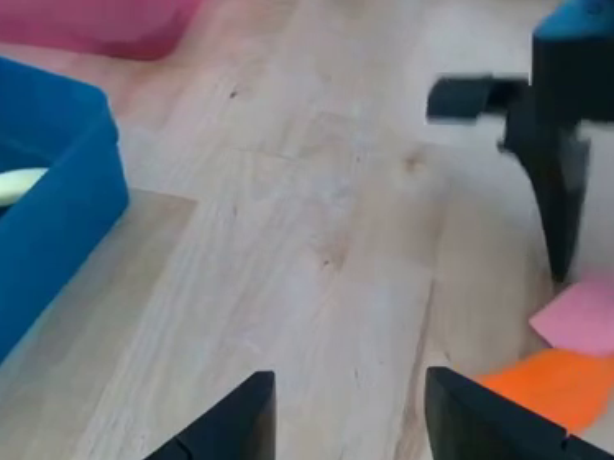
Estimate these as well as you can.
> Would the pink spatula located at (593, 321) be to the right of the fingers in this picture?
yes
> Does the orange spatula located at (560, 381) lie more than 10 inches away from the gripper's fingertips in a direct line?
no
